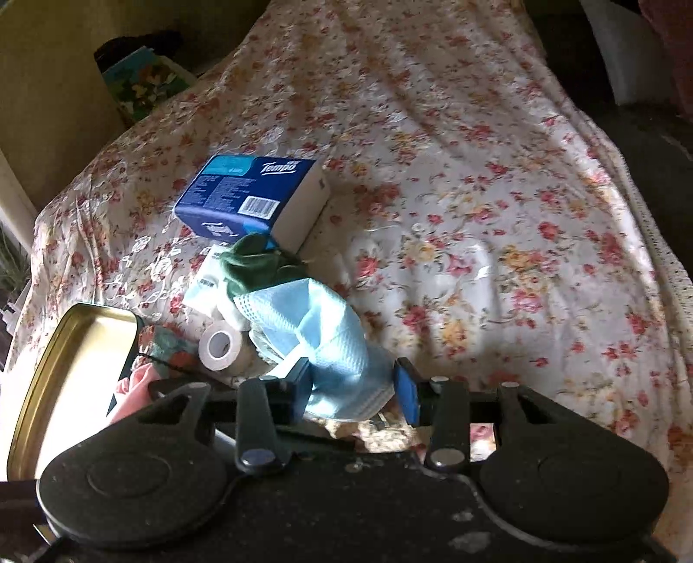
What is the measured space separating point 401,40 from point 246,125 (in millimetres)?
393

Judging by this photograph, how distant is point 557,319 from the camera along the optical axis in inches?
8.51

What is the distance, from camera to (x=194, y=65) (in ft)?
2.785

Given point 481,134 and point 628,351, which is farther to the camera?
point 481,134

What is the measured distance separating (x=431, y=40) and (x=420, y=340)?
0.670 meters

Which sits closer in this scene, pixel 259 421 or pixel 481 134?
pixel 259 421

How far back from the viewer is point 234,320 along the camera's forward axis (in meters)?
0.262

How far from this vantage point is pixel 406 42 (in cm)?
55.2

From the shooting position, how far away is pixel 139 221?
405 mm

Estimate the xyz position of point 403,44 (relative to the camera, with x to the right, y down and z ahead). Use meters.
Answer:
(0.103, -0.522, 0.551)

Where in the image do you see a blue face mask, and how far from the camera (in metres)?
(334, 342), 0.128 metres

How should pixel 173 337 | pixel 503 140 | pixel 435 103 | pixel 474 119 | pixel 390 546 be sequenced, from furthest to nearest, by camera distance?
pixel 435 103 → pixel 474 119 → pixel 503 140 → pixel 173 337 → pixel 390 546

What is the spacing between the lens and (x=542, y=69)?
0.484 m

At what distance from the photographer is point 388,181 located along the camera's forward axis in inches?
13.99

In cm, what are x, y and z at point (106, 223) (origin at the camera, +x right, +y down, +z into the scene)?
(-37.8, -9.5, 37.7)

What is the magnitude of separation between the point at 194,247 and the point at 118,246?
0.162m

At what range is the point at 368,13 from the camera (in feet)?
1.952

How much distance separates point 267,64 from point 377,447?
740 mm
